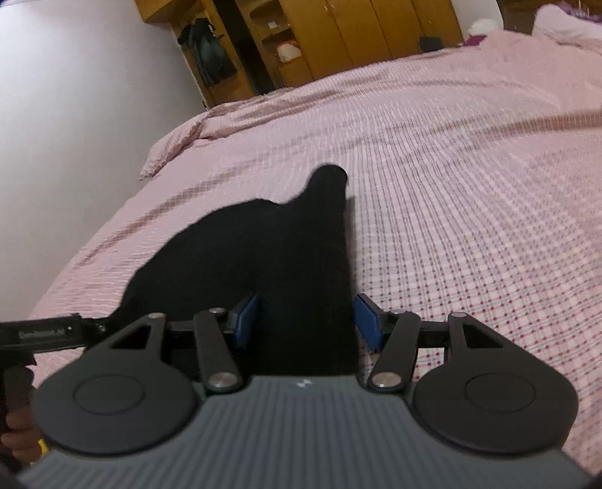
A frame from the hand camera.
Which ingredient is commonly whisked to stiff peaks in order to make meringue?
Egg whites
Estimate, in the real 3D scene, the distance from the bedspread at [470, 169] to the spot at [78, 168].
222.2 cm
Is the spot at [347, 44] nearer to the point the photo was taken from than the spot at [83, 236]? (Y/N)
N
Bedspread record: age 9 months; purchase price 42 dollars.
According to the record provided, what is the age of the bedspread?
The bedspread is 9 months old.
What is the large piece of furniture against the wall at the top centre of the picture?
A wooden wardrobe or cabinet
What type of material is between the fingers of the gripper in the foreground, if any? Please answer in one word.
Fabric
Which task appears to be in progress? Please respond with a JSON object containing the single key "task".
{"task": "handling a black fabric item on a bed"}
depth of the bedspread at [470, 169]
25.8 cm
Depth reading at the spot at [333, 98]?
84.2 cm
